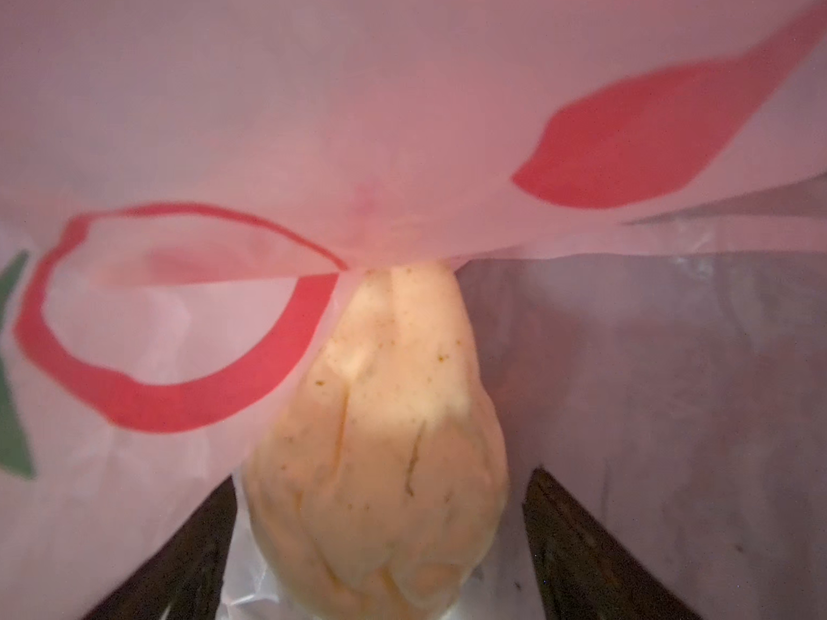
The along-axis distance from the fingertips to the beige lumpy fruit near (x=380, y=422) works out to 13 mm.
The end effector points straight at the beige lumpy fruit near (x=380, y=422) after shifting 2 mm right and 11 mm up.
